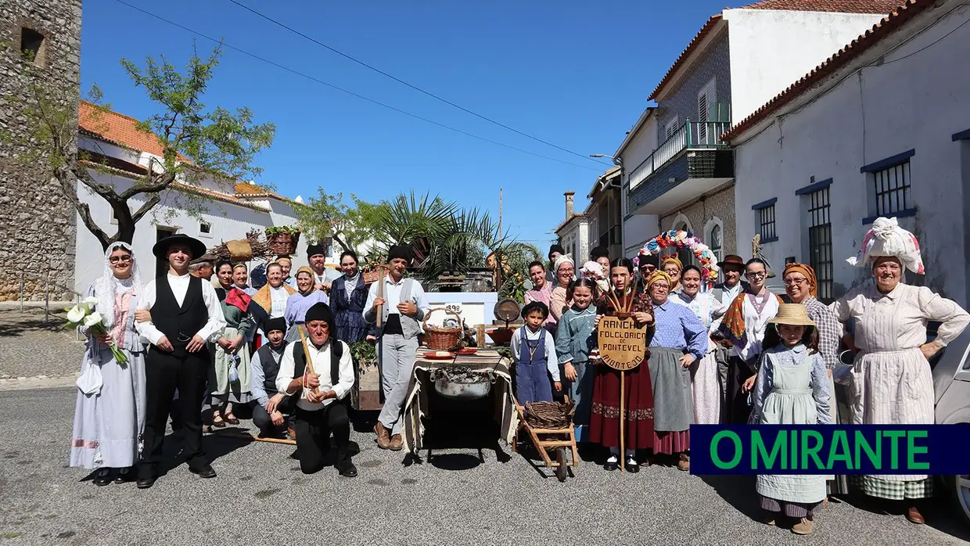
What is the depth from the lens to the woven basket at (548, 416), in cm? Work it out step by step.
Edges: (523, 412), (574, 412)
Actual size across the view: about 41.0 cm
Size in the image = 574 - 523 = 51 px
Focal length: about 610 px
Depth = focal length * actual size / size in the image = 610 * 41.0 / 51 = 490.4 cm
